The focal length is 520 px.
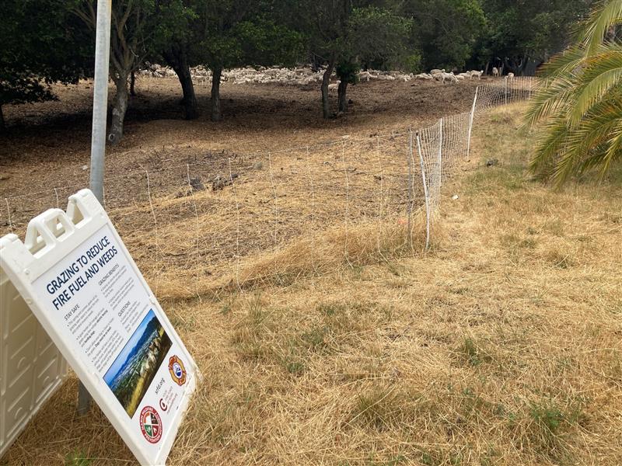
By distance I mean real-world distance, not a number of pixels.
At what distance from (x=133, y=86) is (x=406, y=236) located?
2039cm

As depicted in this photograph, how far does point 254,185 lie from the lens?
27.4ft

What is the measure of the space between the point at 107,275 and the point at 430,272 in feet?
10.6

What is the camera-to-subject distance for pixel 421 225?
5730 millimetres

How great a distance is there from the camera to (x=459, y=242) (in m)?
5.80

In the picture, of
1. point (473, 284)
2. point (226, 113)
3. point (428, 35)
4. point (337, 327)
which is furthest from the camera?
point (428, 35)

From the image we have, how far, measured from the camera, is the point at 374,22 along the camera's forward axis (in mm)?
15328

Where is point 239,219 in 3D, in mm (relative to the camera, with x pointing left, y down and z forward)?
(892, -171, 6480)

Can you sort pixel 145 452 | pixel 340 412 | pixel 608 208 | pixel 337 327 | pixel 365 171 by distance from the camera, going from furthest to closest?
pixel 365 171
pixel 608 208
pixel 337 327
pixel 340 412
pixel 145 452

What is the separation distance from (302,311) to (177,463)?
1770 millimetres

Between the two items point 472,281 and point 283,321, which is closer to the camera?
point 283,321

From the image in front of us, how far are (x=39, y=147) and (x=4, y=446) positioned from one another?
14.4 m

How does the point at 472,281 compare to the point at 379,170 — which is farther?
the point at 379,170

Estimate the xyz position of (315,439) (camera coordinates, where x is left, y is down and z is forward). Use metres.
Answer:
(-0.02, 1.13, 2.83)

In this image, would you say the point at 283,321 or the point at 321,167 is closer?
the point at 283,321

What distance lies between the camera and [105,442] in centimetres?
278

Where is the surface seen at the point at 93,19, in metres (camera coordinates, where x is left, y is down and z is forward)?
(5.54, -5.44, 13.16)

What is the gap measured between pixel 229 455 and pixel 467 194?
6.05 m

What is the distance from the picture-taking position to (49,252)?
2.19m

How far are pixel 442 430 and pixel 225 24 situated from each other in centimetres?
1603

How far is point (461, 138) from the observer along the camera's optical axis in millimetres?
11992

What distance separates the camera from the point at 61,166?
505 inches

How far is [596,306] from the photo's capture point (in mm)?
4180
